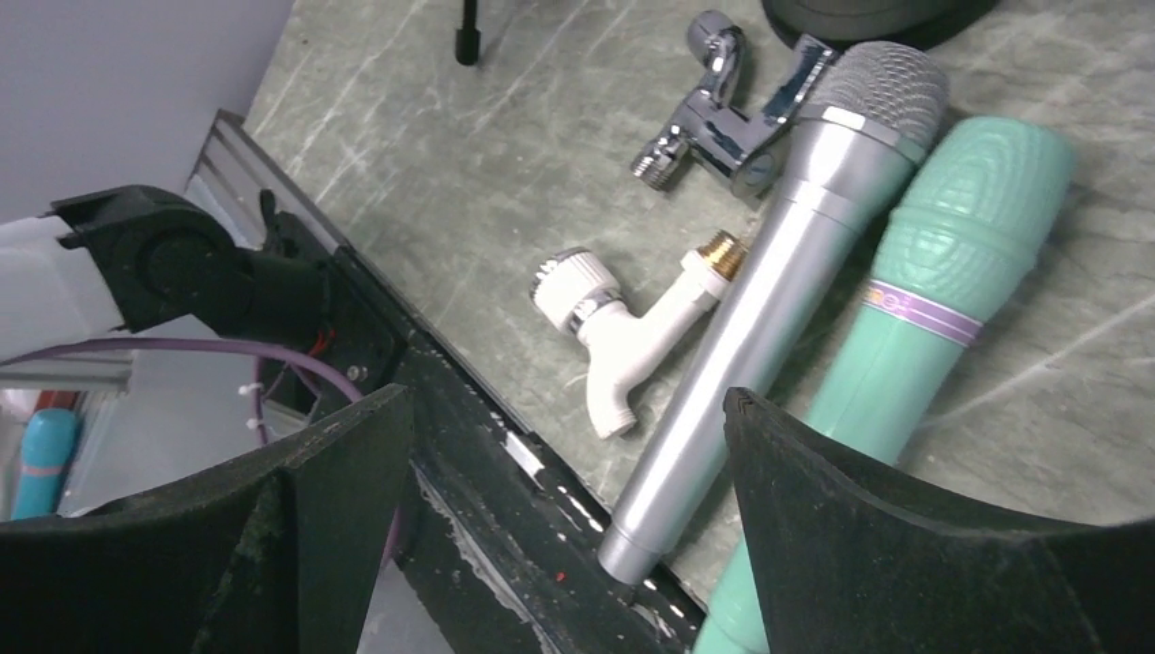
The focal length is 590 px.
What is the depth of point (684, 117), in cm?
26.8
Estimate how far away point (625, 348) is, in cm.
26.8
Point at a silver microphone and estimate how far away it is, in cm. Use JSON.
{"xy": [777, 286], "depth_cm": 22.2}
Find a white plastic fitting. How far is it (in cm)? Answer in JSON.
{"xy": [621, 320], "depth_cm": 27.1}
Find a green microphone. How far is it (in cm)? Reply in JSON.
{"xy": [940, 273], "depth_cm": 18.7}
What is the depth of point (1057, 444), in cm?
19.6
